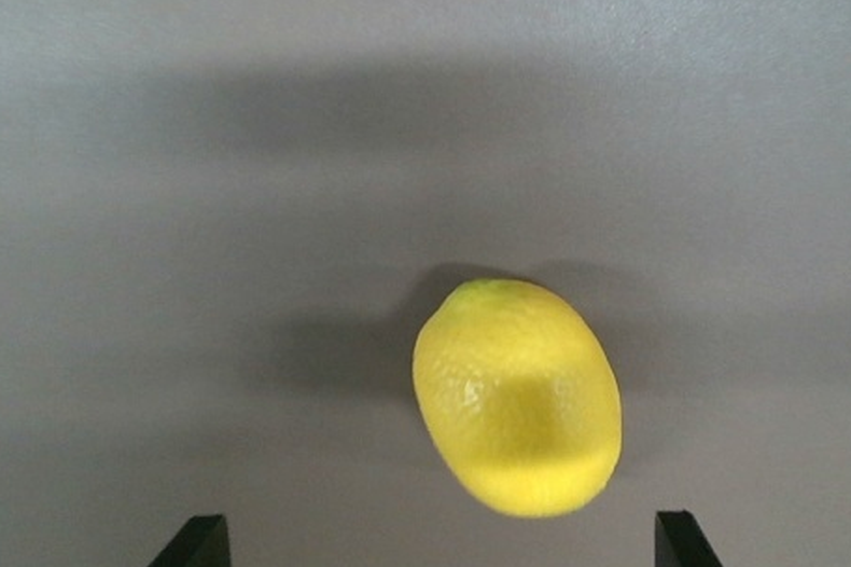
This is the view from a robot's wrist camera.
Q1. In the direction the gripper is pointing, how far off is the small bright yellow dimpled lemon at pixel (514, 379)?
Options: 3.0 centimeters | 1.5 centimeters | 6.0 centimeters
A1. 6.0 centimeters

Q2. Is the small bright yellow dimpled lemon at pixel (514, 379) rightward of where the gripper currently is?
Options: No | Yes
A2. Yes

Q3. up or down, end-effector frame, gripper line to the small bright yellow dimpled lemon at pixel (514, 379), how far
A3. 1.6 centimeters up.

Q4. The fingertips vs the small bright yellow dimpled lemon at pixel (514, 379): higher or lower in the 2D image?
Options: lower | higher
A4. lower

